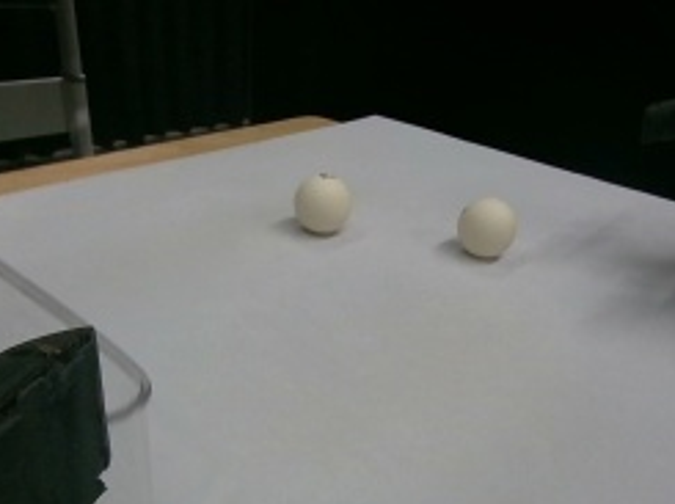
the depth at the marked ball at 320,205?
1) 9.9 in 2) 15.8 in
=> 2) 15.8 in
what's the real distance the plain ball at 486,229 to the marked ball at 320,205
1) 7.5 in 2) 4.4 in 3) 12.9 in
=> 2) 4.4 in
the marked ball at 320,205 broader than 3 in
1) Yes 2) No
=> 2) No
